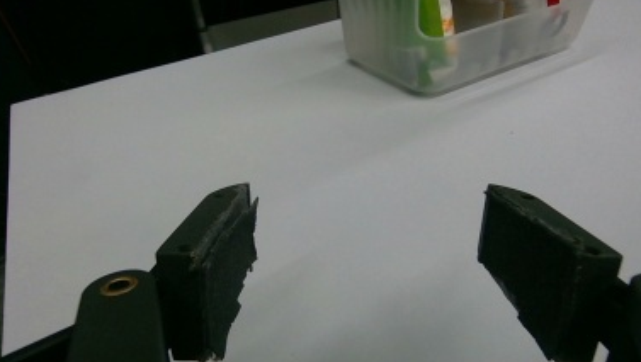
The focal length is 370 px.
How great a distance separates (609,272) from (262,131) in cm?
24.7

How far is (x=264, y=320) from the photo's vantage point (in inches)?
6.36

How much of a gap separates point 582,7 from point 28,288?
474 millimetres

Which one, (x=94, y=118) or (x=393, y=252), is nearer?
(x=393, y=252)

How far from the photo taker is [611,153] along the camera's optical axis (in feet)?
0.757

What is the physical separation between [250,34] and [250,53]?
1.453 meters

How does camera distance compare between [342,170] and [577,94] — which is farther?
[577,94]

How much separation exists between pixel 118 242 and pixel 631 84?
40.7cm

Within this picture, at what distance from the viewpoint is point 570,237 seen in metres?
0.070

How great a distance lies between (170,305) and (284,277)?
0.363 feet

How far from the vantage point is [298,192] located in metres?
0.227

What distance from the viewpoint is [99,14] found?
127.4cm

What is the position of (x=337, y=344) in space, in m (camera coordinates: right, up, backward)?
(0.007, -0.067, -0.150)

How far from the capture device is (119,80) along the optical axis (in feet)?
1.280

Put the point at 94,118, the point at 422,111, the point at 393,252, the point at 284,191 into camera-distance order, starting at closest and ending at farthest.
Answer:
the point at 393,252 → the point at 284,191 → the point at 422,111 → the point at 94,118

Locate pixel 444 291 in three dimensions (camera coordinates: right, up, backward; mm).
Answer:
(56, -50, -164)

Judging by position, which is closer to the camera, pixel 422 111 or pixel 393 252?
pixel 393 252

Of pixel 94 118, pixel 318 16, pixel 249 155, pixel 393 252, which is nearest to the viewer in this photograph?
pixel 393 252

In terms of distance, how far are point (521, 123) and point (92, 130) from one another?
0.340m

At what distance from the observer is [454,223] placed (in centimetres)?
19.6

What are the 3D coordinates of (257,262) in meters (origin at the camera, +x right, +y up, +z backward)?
(-0.032, -0.041, -0.187)

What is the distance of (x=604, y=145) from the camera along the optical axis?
9.40 inches

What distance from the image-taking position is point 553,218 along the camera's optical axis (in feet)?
0.257
